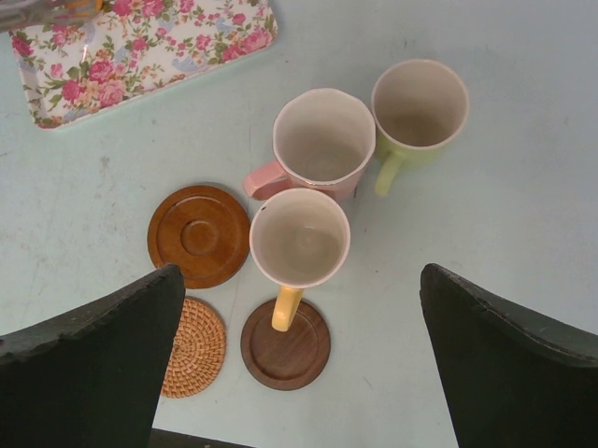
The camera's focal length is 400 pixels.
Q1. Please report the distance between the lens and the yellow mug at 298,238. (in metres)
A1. 0.409 metres

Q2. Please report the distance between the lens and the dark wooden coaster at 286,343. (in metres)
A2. 0.400 metres

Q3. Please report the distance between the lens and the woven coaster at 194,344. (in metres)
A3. 0.406 metres

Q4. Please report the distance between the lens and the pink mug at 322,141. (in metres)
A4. 0.376 metres

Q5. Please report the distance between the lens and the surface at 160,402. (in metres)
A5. 0.404 metres

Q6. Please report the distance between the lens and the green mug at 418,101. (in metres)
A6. 0.370 metres

